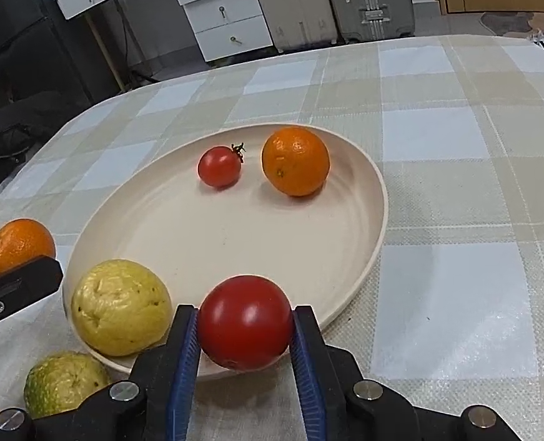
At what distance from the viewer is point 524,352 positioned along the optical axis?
133mm

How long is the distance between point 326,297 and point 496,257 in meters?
0.09

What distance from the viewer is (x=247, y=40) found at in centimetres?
169.3

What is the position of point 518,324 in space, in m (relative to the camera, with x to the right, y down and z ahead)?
(0.113, 0.046, 0.144)

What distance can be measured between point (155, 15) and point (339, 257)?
2.40 metres

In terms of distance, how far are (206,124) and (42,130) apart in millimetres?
655

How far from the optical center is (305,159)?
0.22 meters

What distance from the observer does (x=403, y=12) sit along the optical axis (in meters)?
1.43

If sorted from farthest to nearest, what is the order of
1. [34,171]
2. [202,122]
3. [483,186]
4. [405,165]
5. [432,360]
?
[34,171] → [202,122] → [405,165] → [483,186] → [432,360]

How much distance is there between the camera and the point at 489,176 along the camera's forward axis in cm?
21.5

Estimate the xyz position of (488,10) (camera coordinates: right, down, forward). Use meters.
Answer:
(1.322, -1.256, 1.779)

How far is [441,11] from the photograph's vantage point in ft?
6.10

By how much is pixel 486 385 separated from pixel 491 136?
0.19m

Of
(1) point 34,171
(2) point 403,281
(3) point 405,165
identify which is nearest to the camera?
(2) point 403,281

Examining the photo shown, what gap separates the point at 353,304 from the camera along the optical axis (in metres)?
0.18

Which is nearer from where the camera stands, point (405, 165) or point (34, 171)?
point (405, 165)

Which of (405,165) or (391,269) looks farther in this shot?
(405,165)

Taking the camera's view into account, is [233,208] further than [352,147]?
Yes

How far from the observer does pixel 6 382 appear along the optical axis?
0.625 ft

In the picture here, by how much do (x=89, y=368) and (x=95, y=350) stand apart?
1.7 centimetres

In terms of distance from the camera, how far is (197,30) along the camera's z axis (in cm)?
167.7

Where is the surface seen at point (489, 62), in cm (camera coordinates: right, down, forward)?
(23.0, -16.3, 32.8)

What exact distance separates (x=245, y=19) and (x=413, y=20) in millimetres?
770
